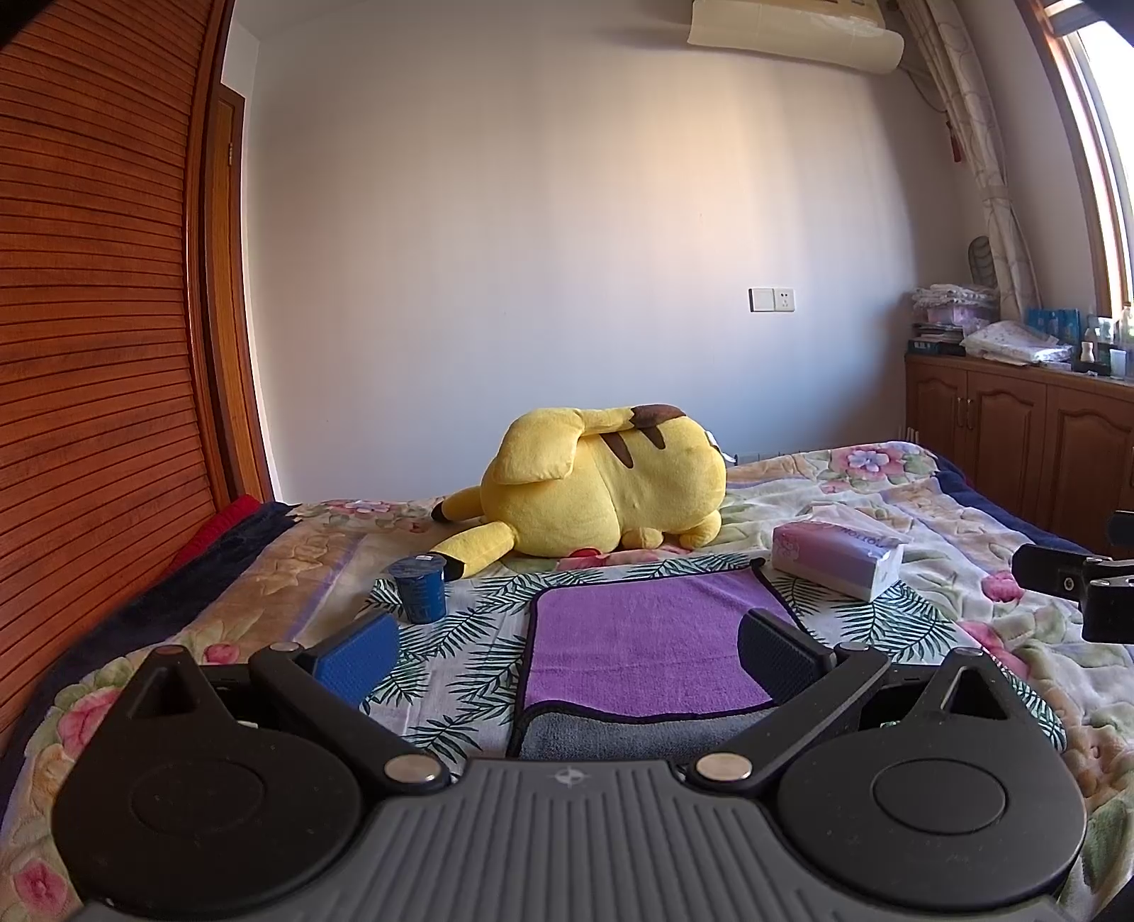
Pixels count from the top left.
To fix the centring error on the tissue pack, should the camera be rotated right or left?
right
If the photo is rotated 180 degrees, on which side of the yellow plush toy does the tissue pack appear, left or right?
left
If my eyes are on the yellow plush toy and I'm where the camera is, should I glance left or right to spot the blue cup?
left
